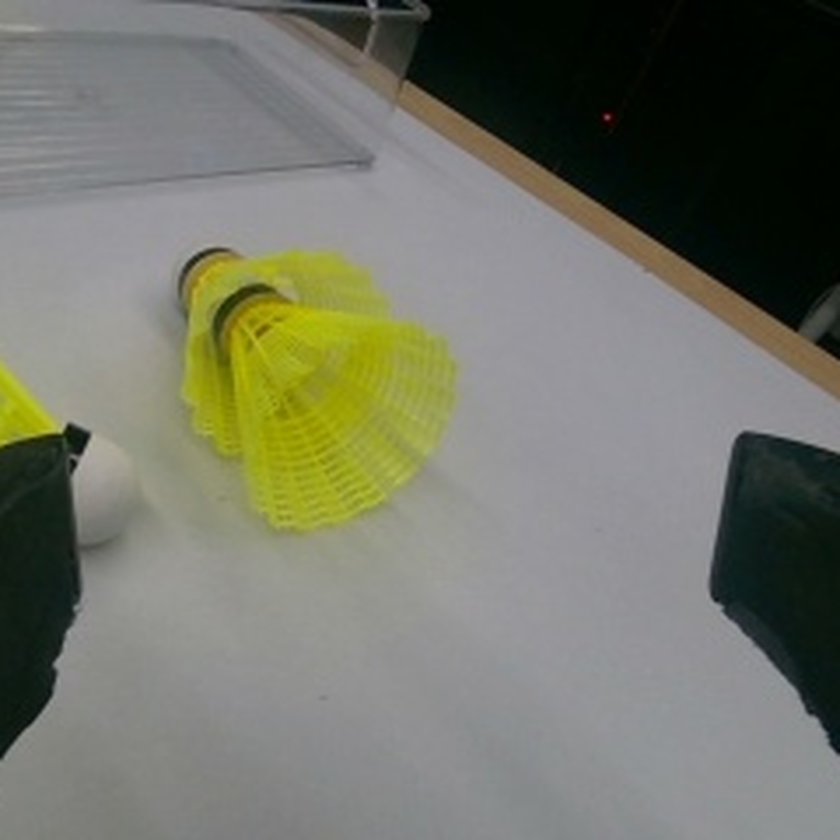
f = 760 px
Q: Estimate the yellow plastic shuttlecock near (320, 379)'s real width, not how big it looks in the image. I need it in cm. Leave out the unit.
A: 7.7
